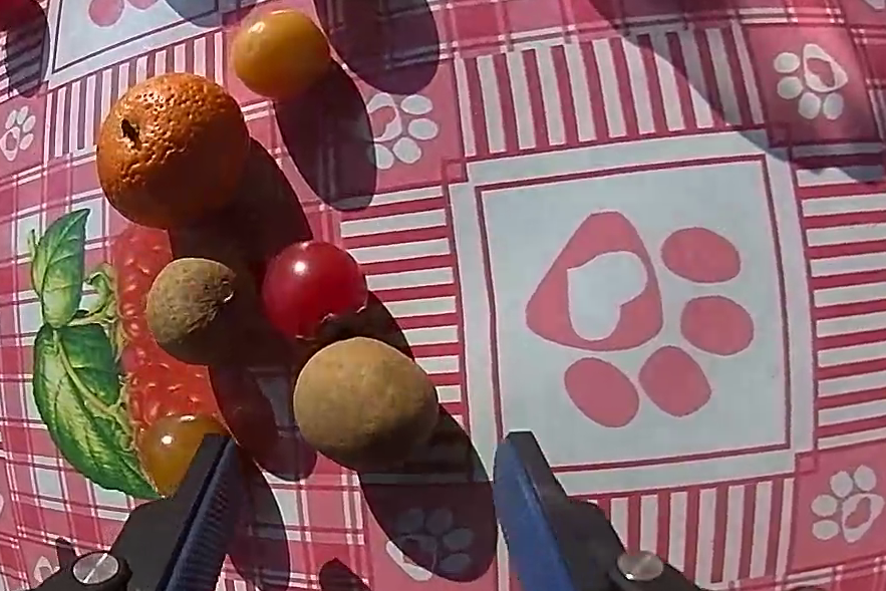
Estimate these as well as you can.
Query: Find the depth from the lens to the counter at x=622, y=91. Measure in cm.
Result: 11.9cm
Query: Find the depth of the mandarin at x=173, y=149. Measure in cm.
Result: 12.2cm
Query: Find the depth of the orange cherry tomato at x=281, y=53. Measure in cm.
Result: 12.7cm
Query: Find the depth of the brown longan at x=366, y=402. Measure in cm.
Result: 11.2cm
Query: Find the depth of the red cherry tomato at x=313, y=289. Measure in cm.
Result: 12.1cm
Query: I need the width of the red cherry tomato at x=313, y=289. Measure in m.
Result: 0.021m
